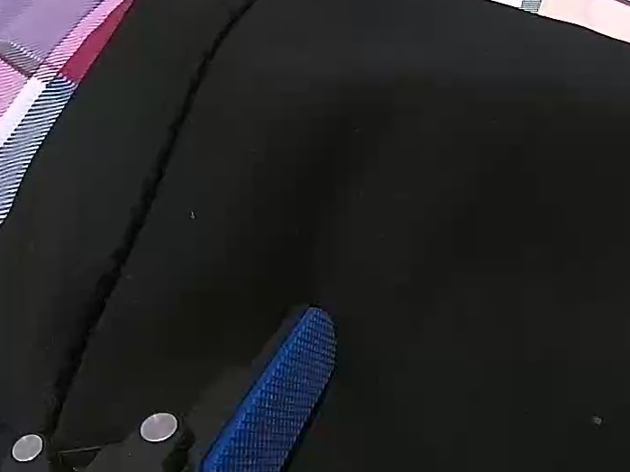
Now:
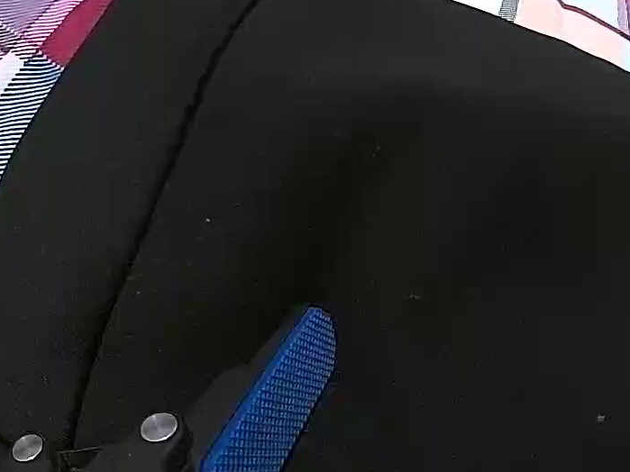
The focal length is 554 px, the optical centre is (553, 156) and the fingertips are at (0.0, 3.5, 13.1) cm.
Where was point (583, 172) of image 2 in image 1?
[592, 157]
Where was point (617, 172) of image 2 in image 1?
out of view
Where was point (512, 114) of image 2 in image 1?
[511, 101]
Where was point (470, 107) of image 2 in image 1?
[463, 96]
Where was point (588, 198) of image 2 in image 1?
[598, 185]
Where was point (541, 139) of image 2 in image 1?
[543, 124]
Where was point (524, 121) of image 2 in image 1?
[524, 106]
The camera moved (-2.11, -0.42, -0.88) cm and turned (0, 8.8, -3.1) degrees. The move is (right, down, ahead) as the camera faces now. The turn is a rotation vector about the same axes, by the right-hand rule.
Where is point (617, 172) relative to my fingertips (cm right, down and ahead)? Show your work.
In image 1: out of view, so can't triangulate
Depth by eye ≈ 15.6 cm
Right of the camera = (x - centre x) × depth / focal length = (617 - 553) × 15.6 / 554 = 1.8 cm
Down from the camera = (y - centre y) × depth / focal length = (172 - 156) × 15.6 / 554 = 0.5 cm
From the fingertips = (right, down, depth) - fingertips = (1.8, 0.5, 15.6) - (0.0, 3.5, 13.1) = (1.8, -3.0, 2.5) cm
Between the fingers? no
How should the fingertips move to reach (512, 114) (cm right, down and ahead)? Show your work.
In image 1: (511, 101)
Lens distortion: small
Corrected for the turn = (511, 101) rotated by (0, -8.8, 3.1) degrees = (427, 95)
Shift in x = 427 - 512 = -85 px
Pixels from centre = 427 - 553 = -126 px
Depth = (focal length × move right - pixels from centre × move ahead) / shift = (554 × (-2.11) - (-126) × (-0.88)) / (-85) = (-1168.94 - 110.88) / (-85) = -1279.82 / (-85) = 15.1 cm
Right of the camera = (x - centre x) × depth / focal length = (512 - 553) × 15.1 / 554 = -1.1 cm
Down from the camera = (y - centre y) × depth / focal length = (114 - 156) × 15.1 / 554 = -1.1 cm
From the fingertips = (right, down, depth) - fingertips = (-1.1, -1.1, 15.1) - (0.0, 3.5, 13.1) = (-1.1, -4.6, 2.0) cm
Between the fingers? no
